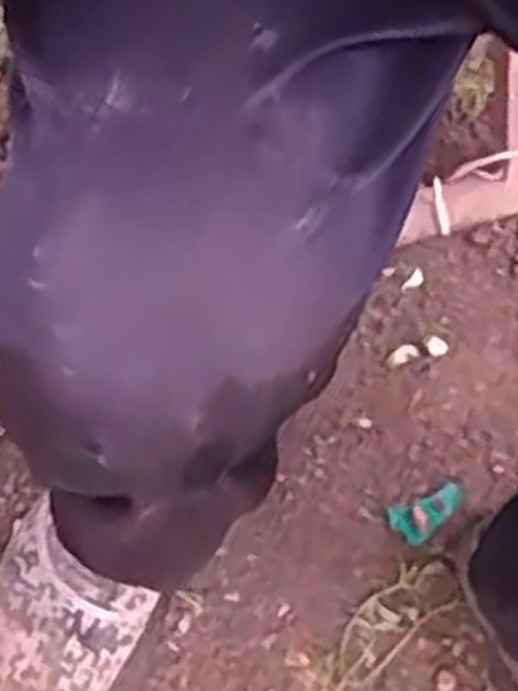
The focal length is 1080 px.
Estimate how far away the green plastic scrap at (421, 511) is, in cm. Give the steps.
Opposite edges: (389, 526), (463, 495)
Real size ≈ 5.4 cm
Size in the image = √((463 − 389)² + (526 − 495)²) = 80 px
Distance from the camera = focal length × real size ÷ size in the image = 1080 × 5.4 ÷ 80 = 72.9 cm
